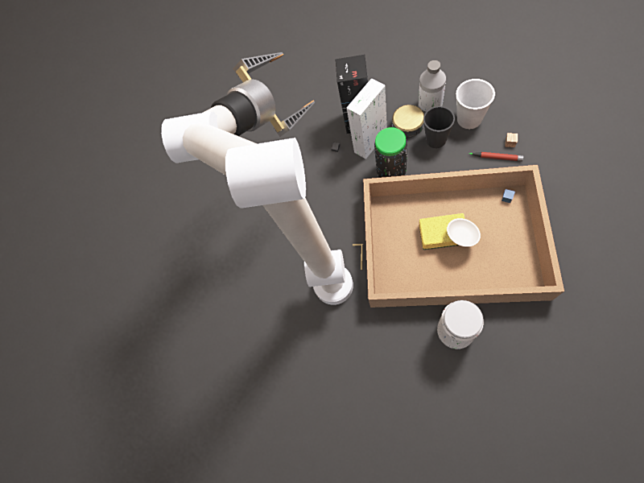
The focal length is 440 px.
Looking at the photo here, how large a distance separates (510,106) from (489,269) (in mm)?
462

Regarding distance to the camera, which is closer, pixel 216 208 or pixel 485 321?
pixel 485 321

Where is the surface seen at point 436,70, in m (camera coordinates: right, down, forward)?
(0.277, -0.413, 1.067)

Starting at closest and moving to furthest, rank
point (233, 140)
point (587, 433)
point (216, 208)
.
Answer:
point (233, 140) → point (587, 433) → point (216, 208)

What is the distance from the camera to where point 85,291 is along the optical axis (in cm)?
117.3

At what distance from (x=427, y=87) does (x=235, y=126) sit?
57.7 centimetres

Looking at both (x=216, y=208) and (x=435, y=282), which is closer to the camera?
(x=435, y=282)

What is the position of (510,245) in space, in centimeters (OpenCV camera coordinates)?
(44.0, 0.8, 103.0)

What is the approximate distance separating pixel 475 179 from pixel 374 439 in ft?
2.07

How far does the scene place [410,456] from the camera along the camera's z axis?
2.974 ft

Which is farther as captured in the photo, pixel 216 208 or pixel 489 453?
pixel 216 208

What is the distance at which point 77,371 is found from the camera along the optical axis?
1093 millimetres

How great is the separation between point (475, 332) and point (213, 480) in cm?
63.5

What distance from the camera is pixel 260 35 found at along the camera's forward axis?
4.633 feet

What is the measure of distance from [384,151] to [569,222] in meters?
0.46

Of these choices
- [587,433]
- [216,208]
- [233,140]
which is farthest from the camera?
[216,208]

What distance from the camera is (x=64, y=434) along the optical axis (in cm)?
104.1

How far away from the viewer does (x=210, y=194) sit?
122.1cm

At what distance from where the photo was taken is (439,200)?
1.10 meters

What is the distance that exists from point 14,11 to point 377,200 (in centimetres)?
160.2

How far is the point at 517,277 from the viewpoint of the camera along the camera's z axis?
1001mm

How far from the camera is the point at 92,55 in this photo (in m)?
1.51

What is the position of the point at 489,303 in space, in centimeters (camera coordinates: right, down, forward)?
(37.7, 13.8, 99.3)
